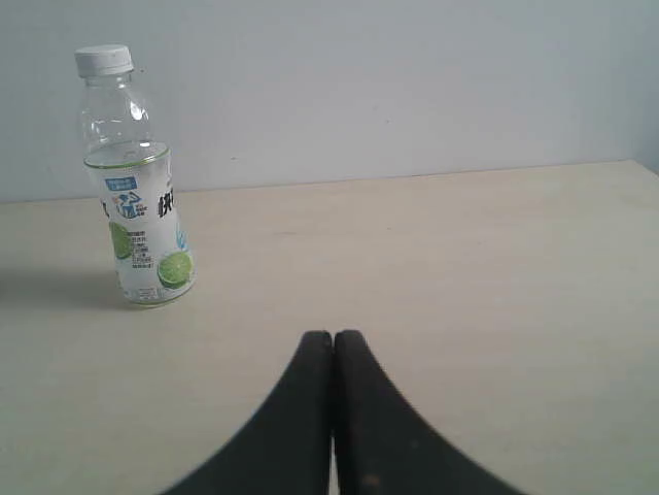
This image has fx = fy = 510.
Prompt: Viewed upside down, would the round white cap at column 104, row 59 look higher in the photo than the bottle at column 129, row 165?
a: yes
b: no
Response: b

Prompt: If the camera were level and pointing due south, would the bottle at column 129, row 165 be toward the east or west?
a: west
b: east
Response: b

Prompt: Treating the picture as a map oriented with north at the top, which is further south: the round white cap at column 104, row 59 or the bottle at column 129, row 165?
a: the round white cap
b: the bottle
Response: b

